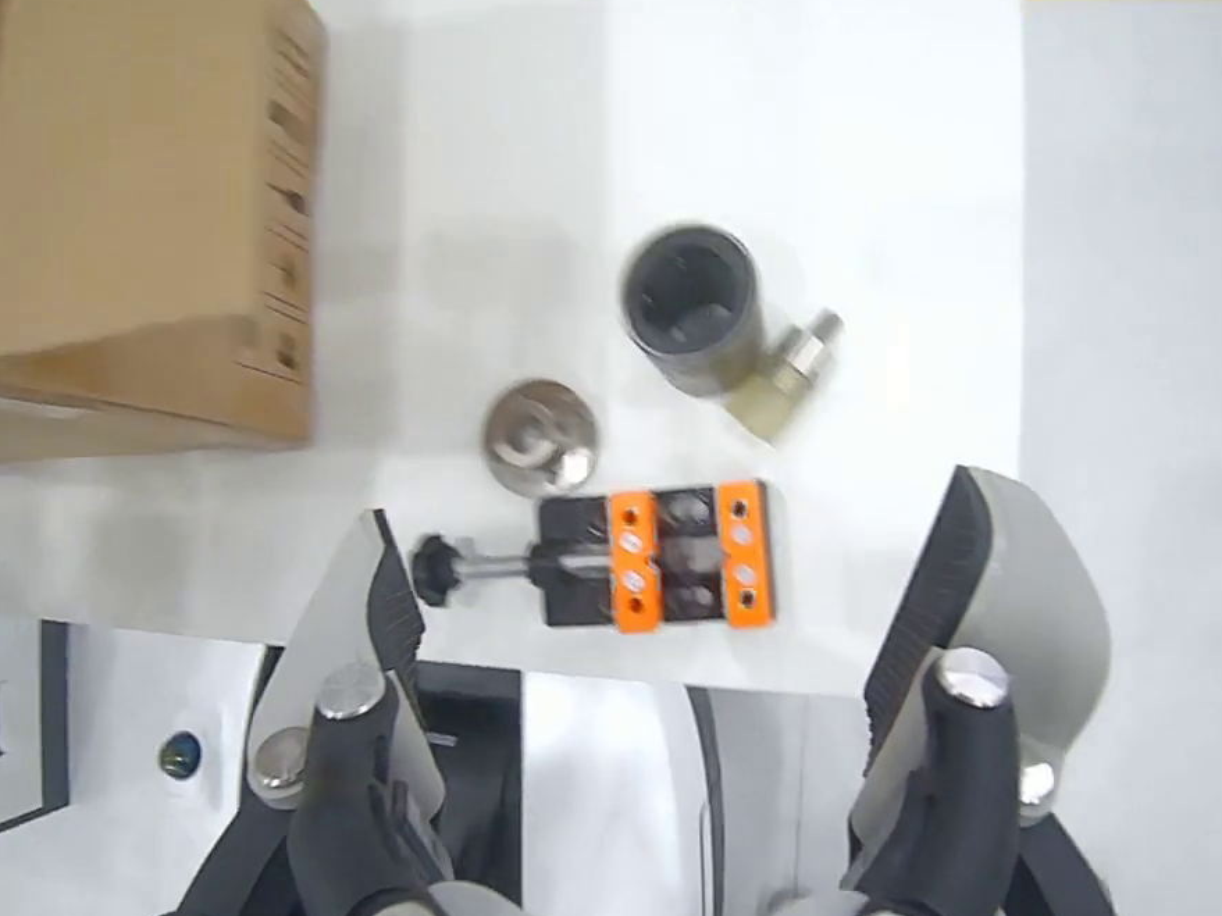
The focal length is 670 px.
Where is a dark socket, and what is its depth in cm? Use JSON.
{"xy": [691, 309], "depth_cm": 28.1}
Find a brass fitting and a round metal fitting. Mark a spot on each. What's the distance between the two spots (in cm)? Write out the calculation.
Brass fitting: at (790, 377), depth ≈ 28.9 cm
Round metal fitting: at (538, 437), depth ≈ 30.9 cm
Difference across the image ≈ 11.5 cm
Depth difference = 30.9 - 28.9 = 2.0 cm
Distance = √(difference across the image² + depth difference²) = √(11.5² + 2.0²) = 11.7 cm
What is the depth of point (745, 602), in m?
0.262
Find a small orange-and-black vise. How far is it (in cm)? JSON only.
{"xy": [665, 556], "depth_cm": 28.5}
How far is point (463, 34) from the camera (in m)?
0.349
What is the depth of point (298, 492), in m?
0.349
